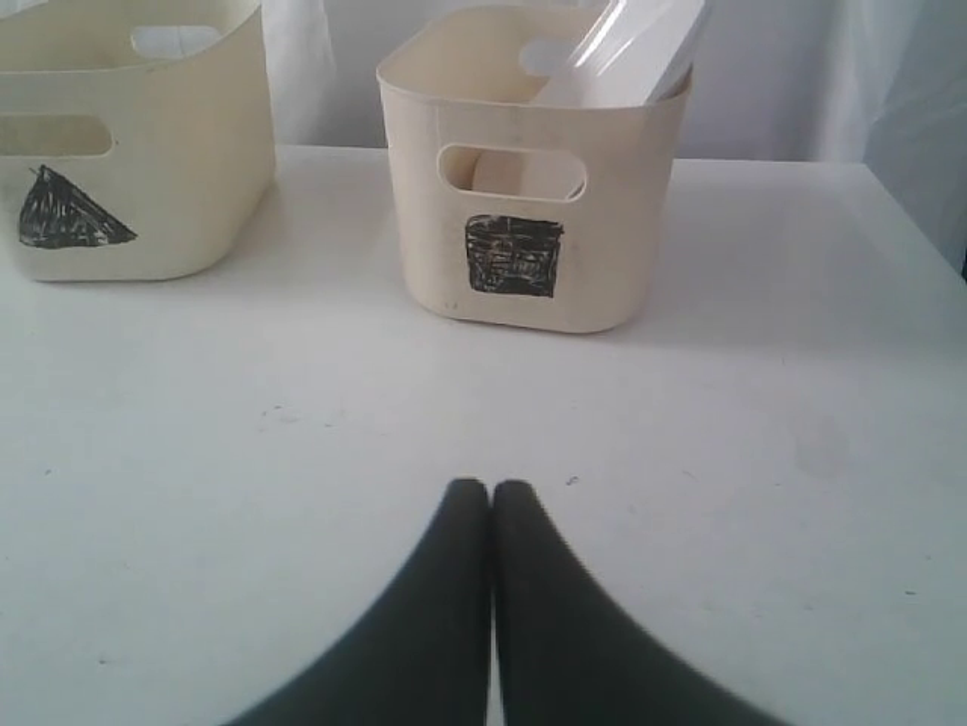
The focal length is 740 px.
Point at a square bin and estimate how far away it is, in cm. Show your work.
Position in the image: (529, 227)
Edge pixels: (390, 148), (668, 181)
Size in pixels = √((668 - 390)² + (181 - 148)²) = 280 px
Real size ≈ 15.5 cm
Depth = focal length · real size / size in pixels = 740 · 15.5 / 280 = 41.0 cm
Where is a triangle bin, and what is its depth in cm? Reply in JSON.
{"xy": [121, 152], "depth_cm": 48.1}
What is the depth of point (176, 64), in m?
0.45
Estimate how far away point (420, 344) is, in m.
0.47
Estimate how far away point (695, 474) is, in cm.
37.7
